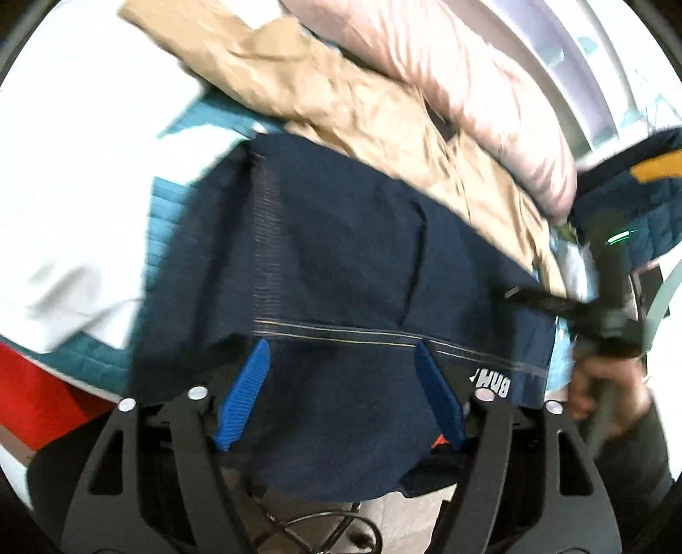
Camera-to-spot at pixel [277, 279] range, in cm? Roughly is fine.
about 15 cm
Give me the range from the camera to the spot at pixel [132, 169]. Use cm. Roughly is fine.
about 15 cm
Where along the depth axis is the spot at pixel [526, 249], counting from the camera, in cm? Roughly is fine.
about 41 cm
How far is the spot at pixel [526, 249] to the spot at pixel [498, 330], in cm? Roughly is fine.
about 29 cm
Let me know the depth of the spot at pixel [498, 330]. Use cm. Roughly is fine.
about 23 cm
